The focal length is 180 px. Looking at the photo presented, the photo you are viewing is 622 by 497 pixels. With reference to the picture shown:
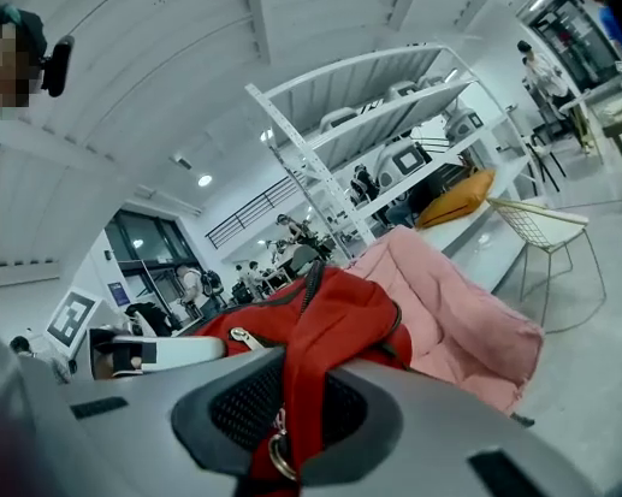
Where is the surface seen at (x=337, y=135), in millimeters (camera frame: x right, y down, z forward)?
(142, -571, 847)

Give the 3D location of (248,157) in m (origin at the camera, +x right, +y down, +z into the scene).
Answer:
(-2.145, -3.276, 5.847)

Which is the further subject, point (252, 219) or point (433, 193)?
point (252, 219)

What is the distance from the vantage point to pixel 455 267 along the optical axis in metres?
0.571

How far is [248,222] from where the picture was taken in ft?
20.887

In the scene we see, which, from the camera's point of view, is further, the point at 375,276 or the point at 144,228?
the point at 144,228

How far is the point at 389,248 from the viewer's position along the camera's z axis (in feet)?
2.654

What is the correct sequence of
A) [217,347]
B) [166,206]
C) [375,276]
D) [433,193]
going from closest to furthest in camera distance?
[217,347] → [375,276] → [433,193] → [166,206]

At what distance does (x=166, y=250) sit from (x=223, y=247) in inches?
80.23

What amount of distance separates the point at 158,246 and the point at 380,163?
232.94 inches

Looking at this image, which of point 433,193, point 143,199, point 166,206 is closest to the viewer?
point 433,193

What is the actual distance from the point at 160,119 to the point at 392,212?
2642 millimetres

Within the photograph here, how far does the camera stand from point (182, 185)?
16.286 feet

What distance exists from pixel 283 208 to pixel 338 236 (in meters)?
5.439

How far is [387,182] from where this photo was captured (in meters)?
1.125

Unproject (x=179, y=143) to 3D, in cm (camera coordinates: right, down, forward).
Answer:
(-132.9, -112.6, 147.2)

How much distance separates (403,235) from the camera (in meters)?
0.784

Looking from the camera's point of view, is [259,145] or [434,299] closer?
[434,299]

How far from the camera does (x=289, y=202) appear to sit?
6.549m

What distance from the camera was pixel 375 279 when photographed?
2.522ft

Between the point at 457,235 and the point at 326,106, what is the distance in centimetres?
128.5

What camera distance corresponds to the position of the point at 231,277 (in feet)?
19.992

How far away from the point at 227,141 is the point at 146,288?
4.649m
